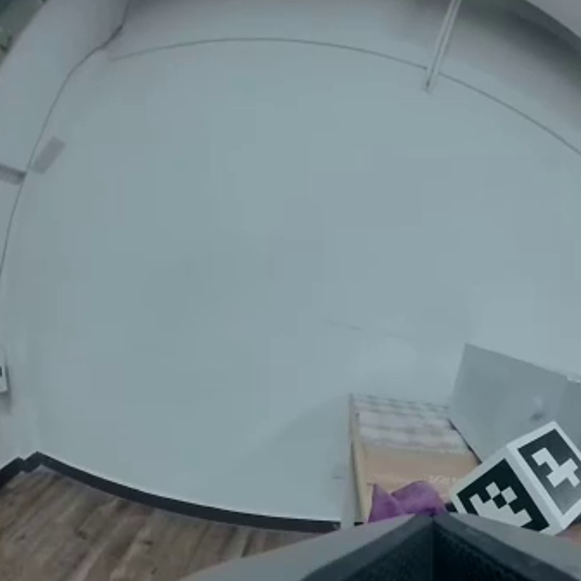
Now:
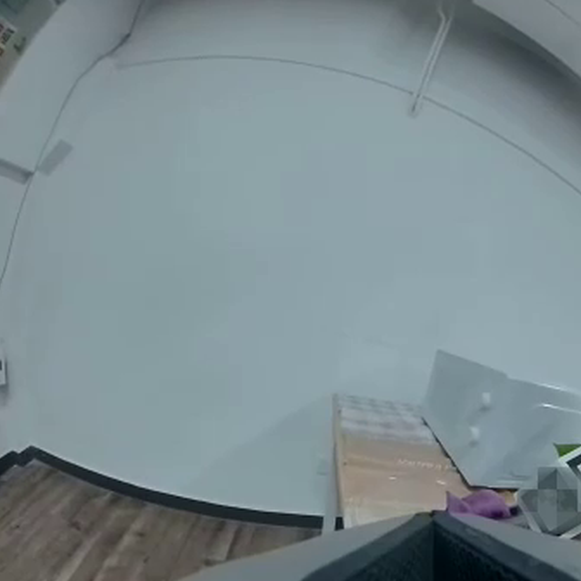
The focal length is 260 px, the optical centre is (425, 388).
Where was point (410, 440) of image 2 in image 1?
[439, 448]
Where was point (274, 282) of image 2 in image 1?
[281, 272]
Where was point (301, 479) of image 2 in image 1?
[316, 484]
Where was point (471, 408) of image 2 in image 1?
[518, 415]
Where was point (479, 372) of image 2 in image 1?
[525, 372]
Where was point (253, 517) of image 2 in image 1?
[265, 523]
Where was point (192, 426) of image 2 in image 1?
[199, 429]
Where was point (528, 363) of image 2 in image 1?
[556, 357]
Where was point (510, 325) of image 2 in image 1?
[539, 317]
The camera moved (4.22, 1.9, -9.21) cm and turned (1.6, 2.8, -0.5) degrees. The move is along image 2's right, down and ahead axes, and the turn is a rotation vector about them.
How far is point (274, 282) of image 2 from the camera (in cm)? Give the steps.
Match in image 1: (281, 272)
Lens distortion: too large to triangulate
Depth ≈ 87.1 cm
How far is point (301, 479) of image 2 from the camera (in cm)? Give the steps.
Match in image 1: (316, 484)
Lens distortion: too large to triangulate
Depth ≈ 110.5 cm
